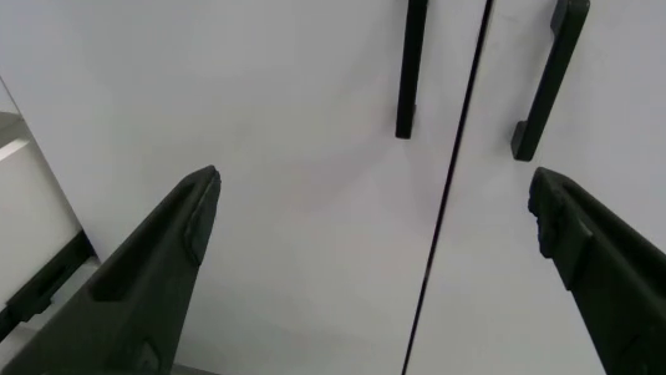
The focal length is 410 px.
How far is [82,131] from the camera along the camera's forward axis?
363 millimetres

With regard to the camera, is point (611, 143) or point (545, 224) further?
point (611, 143)

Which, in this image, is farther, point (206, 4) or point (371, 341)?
point (371, 341)

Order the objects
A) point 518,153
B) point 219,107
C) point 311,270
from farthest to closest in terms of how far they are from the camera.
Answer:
1. point 311,270
2. point 219,107
3. point 518,153

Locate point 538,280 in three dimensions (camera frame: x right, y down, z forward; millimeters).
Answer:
(169, 77, 327)

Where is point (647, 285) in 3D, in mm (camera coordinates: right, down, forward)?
(60, 19, 75)

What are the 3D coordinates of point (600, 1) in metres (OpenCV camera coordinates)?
(0.133, -0.092, 0.196)

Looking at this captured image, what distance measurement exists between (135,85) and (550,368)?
1.506 ft

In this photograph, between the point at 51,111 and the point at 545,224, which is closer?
the point at 545,224

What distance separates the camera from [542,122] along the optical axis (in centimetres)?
22.0

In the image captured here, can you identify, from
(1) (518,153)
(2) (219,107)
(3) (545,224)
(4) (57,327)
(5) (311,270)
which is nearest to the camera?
(4) (57,327)

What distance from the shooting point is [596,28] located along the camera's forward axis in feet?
0.667

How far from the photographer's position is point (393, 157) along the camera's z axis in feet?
0.941

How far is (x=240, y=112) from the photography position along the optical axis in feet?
0.983

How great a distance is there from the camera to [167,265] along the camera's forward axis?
89mm

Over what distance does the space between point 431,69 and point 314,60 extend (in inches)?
2.87

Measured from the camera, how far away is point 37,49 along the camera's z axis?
12.51 inches

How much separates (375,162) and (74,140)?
27.6cm

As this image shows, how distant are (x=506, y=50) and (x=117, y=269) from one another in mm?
217

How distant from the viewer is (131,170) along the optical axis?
377mm

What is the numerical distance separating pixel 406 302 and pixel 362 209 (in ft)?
0.399

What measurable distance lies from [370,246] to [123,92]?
0.232 m

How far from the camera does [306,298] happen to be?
43.1 cm
